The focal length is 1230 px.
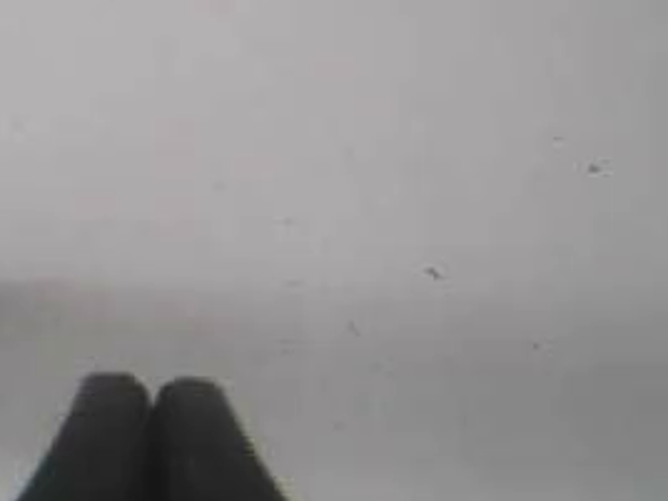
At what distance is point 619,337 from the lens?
14.25 inches

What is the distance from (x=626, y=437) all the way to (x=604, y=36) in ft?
0.662

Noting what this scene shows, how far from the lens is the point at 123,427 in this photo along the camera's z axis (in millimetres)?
104

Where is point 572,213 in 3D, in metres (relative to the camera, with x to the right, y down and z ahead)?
(0.074, -0.012, 0.403)

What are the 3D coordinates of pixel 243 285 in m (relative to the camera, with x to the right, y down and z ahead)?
(-0.027, 0.010, 0.366)

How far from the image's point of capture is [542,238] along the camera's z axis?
392mm

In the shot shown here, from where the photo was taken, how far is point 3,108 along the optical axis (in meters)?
0.428

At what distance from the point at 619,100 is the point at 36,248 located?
0.702 ft

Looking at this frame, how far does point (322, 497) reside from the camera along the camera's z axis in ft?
1.023

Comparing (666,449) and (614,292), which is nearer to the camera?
(666,449)

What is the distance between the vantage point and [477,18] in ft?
1.613

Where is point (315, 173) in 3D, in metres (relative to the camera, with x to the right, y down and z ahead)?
(-0.006, -0.026, 0.410)

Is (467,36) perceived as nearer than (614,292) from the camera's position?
No

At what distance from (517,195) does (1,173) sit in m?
0.169

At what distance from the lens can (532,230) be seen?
1.297 feet

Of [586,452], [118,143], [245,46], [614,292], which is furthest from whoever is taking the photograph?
[245,46]

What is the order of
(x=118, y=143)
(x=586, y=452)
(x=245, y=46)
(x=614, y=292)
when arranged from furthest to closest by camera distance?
(x=245, y=46) > (x=118, y=143) > (x=614, y=292) > (x=586, y=452)

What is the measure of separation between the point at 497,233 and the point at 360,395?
8.3cm

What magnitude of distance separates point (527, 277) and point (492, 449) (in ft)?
0.225

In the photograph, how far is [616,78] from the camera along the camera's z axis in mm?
464

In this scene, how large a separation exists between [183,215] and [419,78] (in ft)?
0.382

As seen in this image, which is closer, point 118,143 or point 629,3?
point 118,143

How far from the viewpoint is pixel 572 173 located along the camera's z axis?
0.419m
